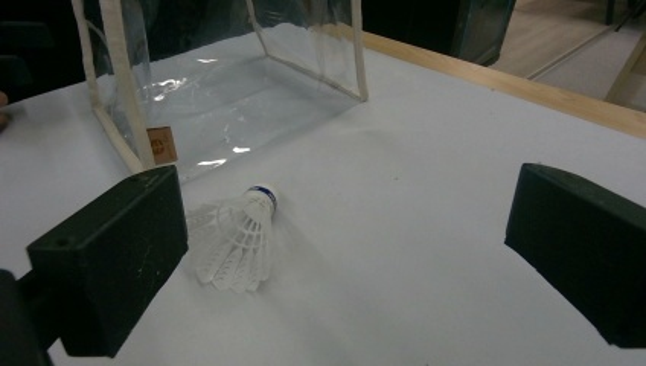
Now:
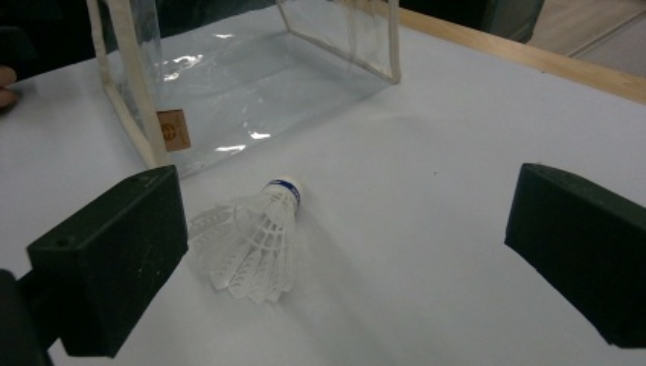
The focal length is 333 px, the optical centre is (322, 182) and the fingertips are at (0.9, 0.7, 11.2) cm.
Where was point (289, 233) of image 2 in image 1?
[266, 232]
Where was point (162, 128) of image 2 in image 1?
[151, 144]
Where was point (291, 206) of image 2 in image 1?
[268, 209]
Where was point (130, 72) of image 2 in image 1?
[123, 94]
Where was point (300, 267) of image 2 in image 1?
[277, 261]
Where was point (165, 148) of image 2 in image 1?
[154, 162]
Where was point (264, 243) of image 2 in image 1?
[244, 242]
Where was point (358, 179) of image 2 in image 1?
[329, 185]
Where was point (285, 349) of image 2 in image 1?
[263, 330]
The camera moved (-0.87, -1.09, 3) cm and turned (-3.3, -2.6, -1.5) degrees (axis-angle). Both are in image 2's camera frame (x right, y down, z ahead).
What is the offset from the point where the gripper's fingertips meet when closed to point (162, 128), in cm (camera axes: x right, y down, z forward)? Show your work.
Same point in image 1: (151, 144)
Lens distortion: small
Without the rotation = (151, 144) rotated by (3.3, 2.6, 1.5) degrees = (170, 121)
Parallax in x = 170 − 162 = 8 px, too small to triangulate
Depth by eye ≈ 23.0 cm
Right of the camera ≈ -11.2 cm
Down from the camera ≈ -3.7 cm
Offset = (right, down, depth) − fingertips = (-11.2, -3.7, 23.0) − (0.9, 0.7, 11.2) = (-12.1, -4.4, 11.8) cm
Would closing now pinch that exact spot? no
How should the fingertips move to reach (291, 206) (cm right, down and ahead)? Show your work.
Same point in image 1: (268, 209)
Lens distortion: small
Without the rotation = (268, 209) rotated by (3.3, 2.6, 1.5) degrees = (283, 188)
Parallax in y = 188 − 206 = -18 px
Pixels from centre = 188 − 182 = 6 px
Depth = (focal length × move down − pixels from centre × move ahead) ÷ parallax = (333 × (-1.09) − 6 × 3) ÷ (-18) = (-362.97 − 18) ÷ (-18) = -380.97 ÷ (-18) = 21.2 cm
Right of the camera = (x − centre x) × depth ÷ focal length = (291 − 322) × 21.2 ÷ 333 = -2.0 cm
Down from the camera = (y − centre y) × depth ÷ focal length = (206 − 182) × 21.2 ÷ 333 = 1.5 cm
Offset = (right, down, depth) − fingertips = (-2.0, 1.5, 21.2) − (0.9, 0.7, 11.2) = (-2.9, 0.8, 10.0) cm
Would closing now pinch that exact spot? no
